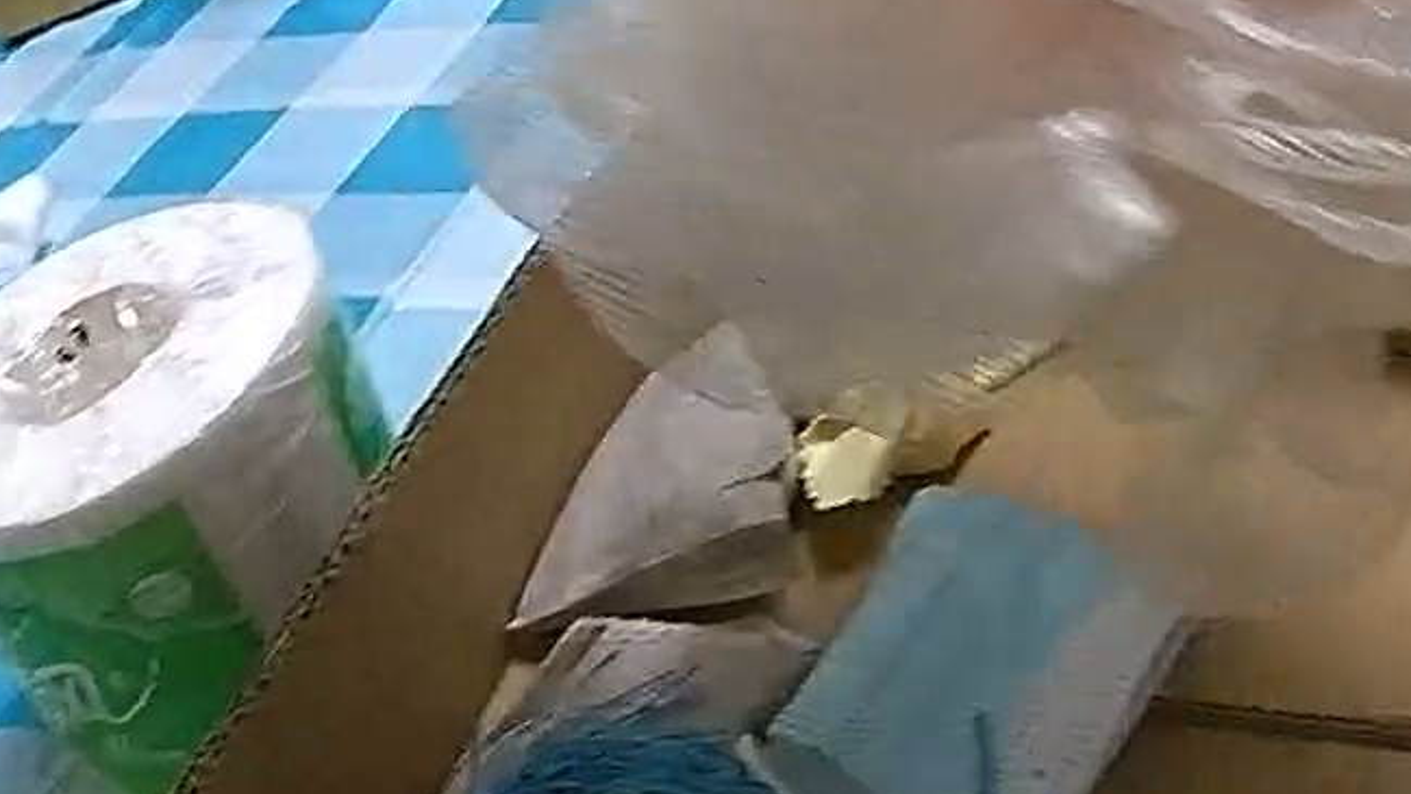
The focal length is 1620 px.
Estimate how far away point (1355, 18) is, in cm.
16.4
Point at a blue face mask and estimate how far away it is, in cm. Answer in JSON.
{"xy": [977, 662], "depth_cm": 28.1}
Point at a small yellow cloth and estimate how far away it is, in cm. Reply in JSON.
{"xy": [857, 455], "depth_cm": 33.6}
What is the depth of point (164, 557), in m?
0.277
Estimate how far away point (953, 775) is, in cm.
27.1
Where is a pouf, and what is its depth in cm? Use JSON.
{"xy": [1085, 9], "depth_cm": 16.5}
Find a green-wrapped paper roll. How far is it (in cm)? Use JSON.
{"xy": [151, 466], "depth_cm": 26.6}
